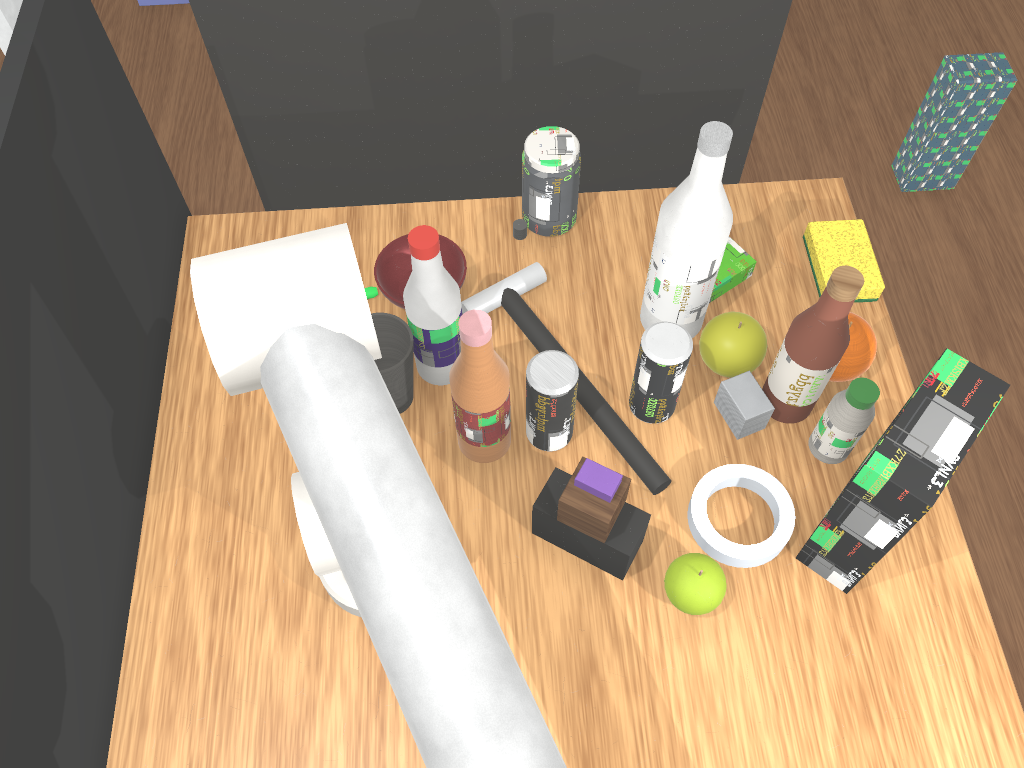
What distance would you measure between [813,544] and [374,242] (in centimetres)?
64.4

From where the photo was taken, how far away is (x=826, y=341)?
0.899m

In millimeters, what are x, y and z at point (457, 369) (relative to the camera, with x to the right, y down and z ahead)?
(-53, -14, 883)

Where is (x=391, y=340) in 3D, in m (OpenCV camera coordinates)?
(-0.133, -0.048, 1.009)

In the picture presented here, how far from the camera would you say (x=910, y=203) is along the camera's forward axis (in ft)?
7.985

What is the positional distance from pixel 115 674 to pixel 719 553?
611mm

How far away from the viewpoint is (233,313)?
1.873 ft

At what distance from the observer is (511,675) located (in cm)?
53.2

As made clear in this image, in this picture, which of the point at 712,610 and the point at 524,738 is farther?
the point at 712,610

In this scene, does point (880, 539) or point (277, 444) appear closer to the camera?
point (880, 539)

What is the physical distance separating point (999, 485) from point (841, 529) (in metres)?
1.401

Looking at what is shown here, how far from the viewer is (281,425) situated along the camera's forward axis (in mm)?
587

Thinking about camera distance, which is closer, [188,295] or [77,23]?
[77,23]

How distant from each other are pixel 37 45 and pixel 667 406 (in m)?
0.702

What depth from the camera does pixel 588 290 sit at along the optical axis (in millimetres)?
1129

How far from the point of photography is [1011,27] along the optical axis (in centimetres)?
278.6

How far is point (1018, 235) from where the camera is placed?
237.4 centimetres
